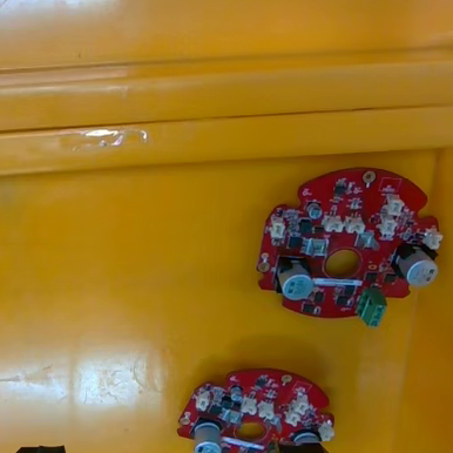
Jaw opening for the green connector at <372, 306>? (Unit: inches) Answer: about 0.6in
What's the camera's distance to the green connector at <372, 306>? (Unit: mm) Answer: about 247mm
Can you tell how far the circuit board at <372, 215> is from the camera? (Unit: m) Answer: about 0.231m
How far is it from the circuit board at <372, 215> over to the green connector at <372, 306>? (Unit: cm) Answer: about 5.1cm
